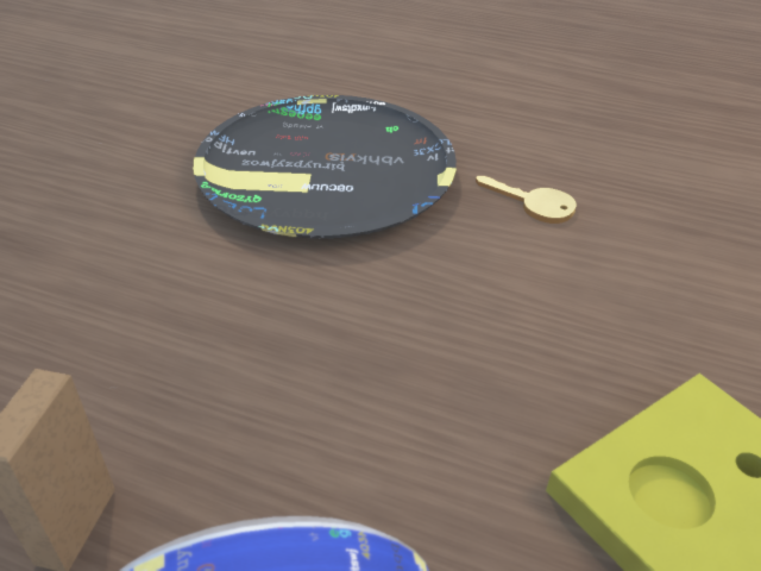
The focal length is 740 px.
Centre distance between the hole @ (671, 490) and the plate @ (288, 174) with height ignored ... 240 mm
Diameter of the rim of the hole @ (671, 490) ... 27 mm
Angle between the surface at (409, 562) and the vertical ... 35°
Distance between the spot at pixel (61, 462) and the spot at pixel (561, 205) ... 262 mm
